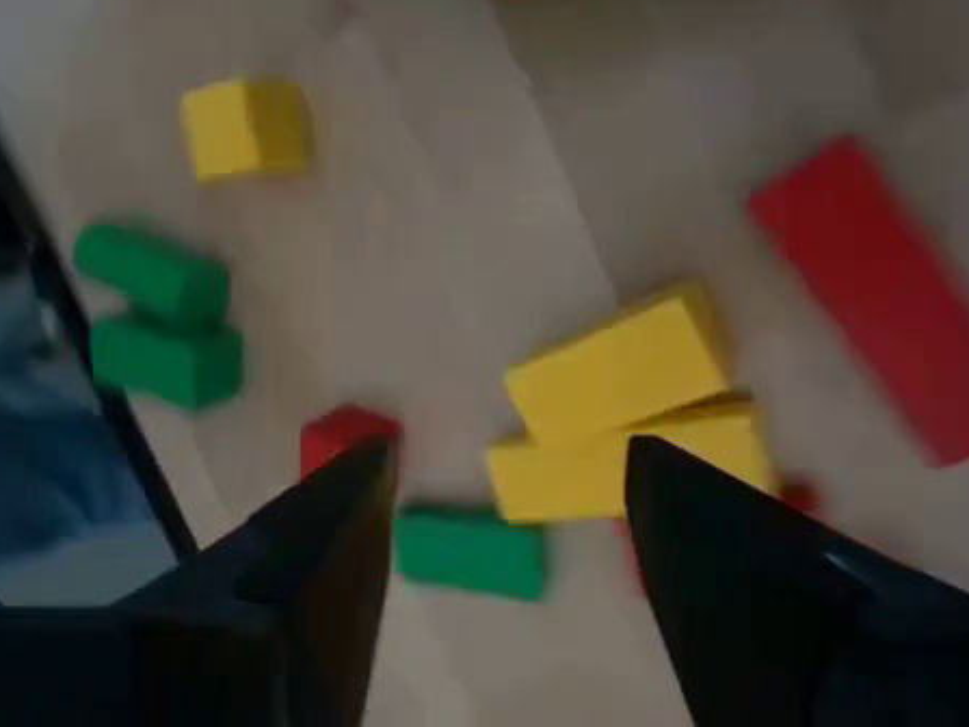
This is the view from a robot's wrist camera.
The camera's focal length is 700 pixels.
Q1. If a cover slid in from the right edge of the image, would the green block at (461, 550) be hidden before or after the yellow rectangular toy block at (643, 366)?
A1. after

Q2. To bring the yellow rectangular toy block at (643, 366) within the gripper's grasp, should the gripper travel toward the camera image's right side?
A2. yes

Q3. Cropping away the upper part of the picture bit by bit, which of the red block at (831, 215) or the green block at (461, 550) is the last to remain?
A3. the green block

Q4. If this photo were rotated 90 degrees counterclockwise, would the red block at (831, 215) end up below or above the green block at (461, 550)?
A4. above

Q5. If the gripper swept sideways toward the red block at (831, 215), which of its sides, left or right, would the gripper reach last, as seen from the camera?
A5. right

